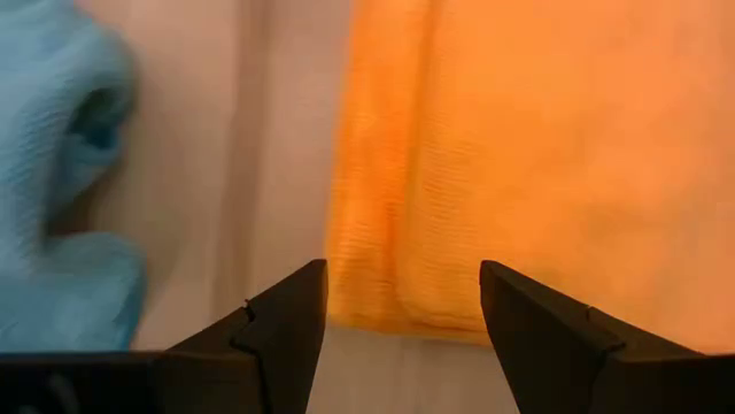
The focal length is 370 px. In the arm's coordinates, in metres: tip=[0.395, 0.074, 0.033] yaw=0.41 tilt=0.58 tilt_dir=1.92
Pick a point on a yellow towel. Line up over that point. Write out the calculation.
Yellow towel: at (536, 143)
Spot straight below the gripper: (398, 278)
Gap right in the picture: about 0.055 m
Gap up in the picture: about 0.051 m
Picture right, in the arm's axes = (cos(yaw), sin(yaw)) = (cos(0.41), sin(0.41)) = (0.917, 0.399)
Picture up, in the arm's axes = (-sin(yaw), cos(yaw)) = (-0.399, 0.917)
Move = gap right * picture right + gap up * picture up = 0.055 * (0.917, 0.399) + 0.051 * (-0.399, 0.917) = (0.030, 0.069) m
Goal = tip + move = (0.395, 0.074) + (0.030, 0.069) = (0.425, 0.143) m
Distance to move = sqrt(0.030^2 + 0.069^2) = 0.075 m
Lined up already (within 0.02 m)? 0.075 >= 0.02, so no
